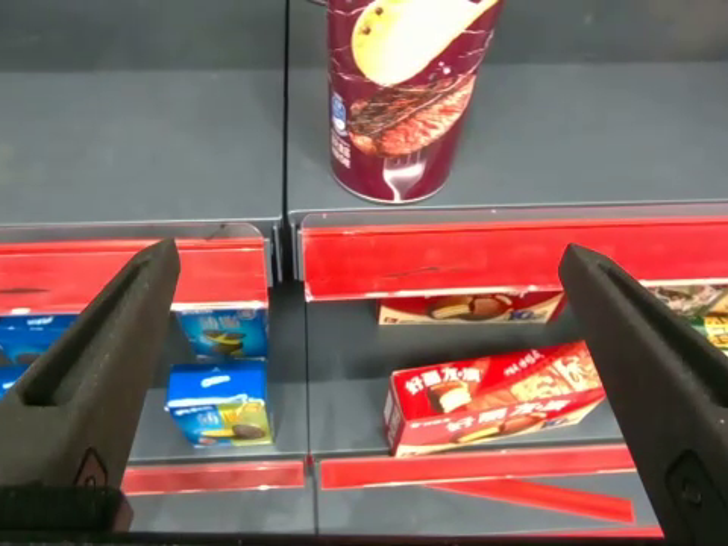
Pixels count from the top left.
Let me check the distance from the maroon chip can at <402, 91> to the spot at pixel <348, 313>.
about 52.6 cm
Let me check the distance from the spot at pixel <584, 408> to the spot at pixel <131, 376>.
about 62.6 cm
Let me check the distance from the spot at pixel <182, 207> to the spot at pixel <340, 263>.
about 9.1 cm
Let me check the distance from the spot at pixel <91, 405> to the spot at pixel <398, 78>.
about 18.6 cm
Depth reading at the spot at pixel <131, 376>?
about 9.2 cm
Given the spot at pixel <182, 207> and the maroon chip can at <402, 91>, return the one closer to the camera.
the maroon chip can at <402, 91>
